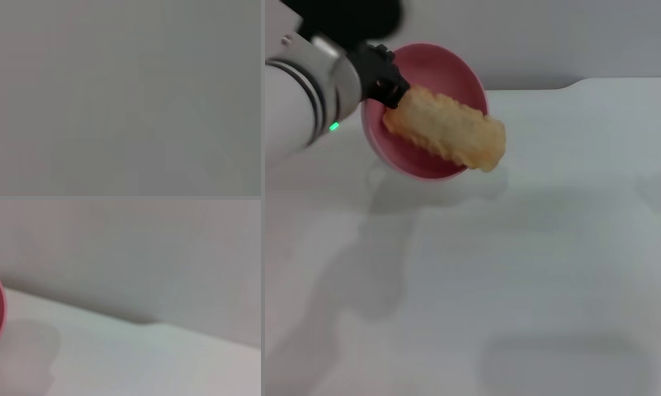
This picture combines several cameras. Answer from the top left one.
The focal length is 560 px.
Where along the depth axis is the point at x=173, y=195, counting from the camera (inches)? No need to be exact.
Around 15 in
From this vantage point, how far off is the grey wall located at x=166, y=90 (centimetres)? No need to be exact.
Around 35 cm
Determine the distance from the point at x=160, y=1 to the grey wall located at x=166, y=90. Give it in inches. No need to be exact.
Around 2 in
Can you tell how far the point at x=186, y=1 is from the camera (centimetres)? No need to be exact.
Around 34 cm
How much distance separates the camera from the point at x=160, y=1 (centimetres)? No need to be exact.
Around 33 cm
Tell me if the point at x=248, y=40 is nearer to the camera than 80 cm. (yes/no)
Yes
